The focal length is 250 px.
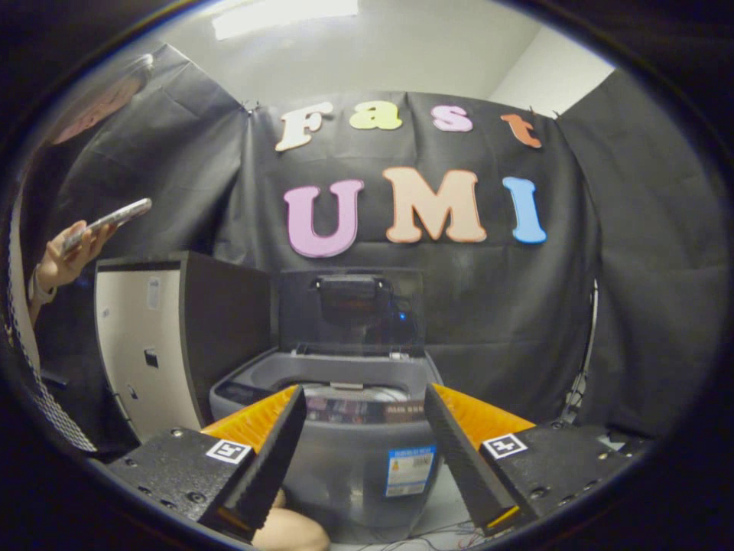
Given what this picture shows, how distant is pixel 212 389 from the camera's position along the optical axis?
0.293m

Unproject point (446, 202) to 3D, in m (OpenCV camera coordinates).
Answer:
(0.254, -0.272, 0.751)

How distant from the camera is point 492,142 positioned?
0.775 meters

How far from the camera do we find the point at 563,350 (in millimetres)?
675

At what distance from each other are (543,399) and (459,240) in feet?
2.513

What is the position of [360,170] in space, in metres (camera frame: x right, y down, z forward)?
(-0.023, -0.417, 0.797)

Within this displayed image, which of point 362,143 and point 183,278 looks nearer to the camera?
point 183,278

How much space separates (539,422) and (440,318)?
71.6cm

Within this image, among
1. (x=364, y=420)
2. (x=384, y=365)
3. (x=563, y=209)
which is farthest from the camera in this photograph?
(x=563, y=209)

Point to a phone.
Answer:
[111, 219]

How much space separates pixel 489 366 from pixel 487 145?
0.930 m

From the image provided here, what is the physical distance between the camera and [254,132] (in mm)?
854

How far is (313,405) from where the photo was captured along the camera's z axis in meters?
0.285

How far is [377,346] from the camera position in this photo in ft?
1.712

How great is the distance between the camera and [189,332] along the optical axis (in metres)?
0.282

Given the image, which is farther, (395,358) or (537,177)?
(537,177)

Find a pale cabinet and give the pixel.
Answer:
[138, 344]

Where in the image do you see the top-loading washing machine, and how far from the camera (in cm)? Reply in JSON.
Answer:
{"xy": [363, 459], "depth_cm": 22.7}

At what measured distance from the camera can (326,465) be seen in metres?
0.227

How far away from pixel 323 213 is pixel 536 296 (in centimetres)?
77.6
